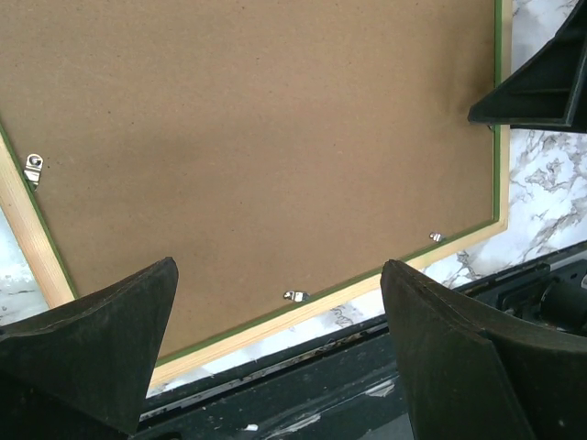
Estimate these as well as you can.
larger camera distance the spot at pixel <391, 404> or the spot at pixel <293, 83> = spot at pixel <391, 404>
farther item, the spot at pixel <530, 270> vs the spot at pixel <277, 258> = spot at pixel <530, 270>
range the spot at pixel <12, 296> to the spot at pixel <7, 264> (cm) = 2.2
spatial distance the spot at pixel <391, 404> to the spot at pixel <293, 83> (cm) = 37.1
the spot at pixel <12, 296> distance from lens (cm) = 23.5
